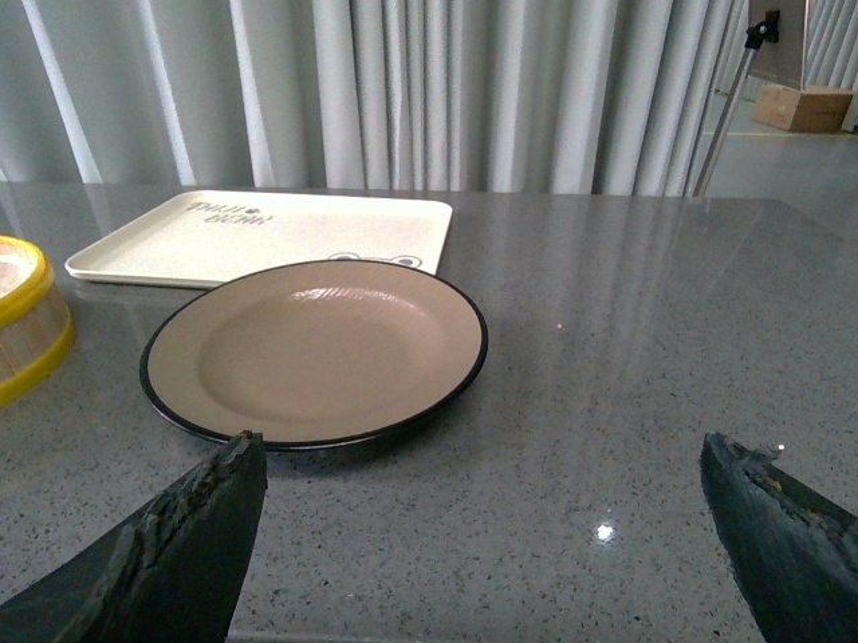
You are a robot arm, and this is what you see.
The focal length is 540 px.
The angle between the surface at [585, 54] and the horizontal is 85 deg.
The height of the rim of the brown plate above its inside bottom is 0.04 m.
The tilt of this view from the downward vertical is 60 deg.
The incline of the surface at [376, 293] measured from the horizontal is 41 deg.
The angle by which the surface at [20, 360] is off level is 88 deg.
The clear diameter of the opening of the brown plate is 0.20 m.
